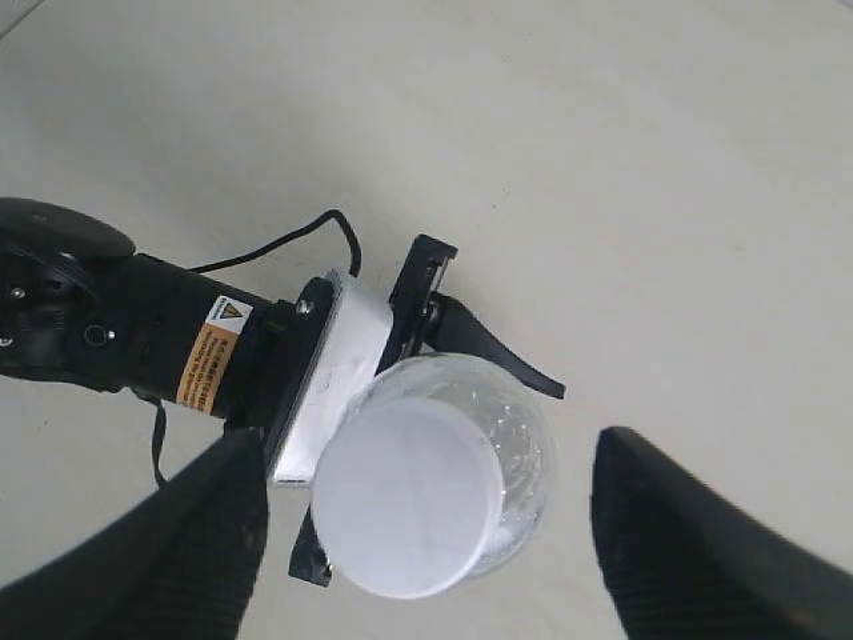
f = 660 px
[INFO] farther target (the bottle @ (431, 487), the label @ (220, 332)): The label.
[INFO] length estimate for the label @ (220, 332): 4.7 cm.
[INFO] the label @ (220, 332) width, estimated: 1.5 cm.
